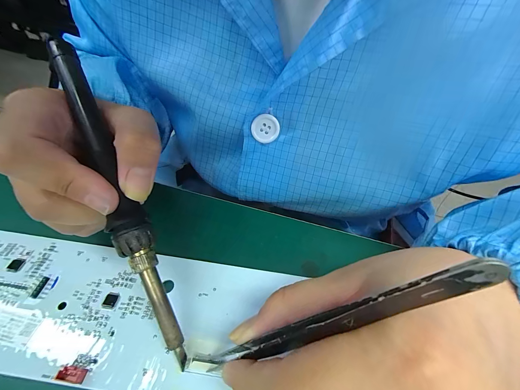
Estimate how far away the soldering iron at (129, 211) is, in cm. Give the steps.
Edge pixels: (72, 46), (182, 370)
Real span across the line of sight ≈ 17.6 cm
Span in pixels = √((182 - 72)² + (370 - 46)²) = 342 px
Focal length ≈ 240 px
Distance = focal length × real span / span in pixels = 240 × 17.6 / 342 = 12.4 cm
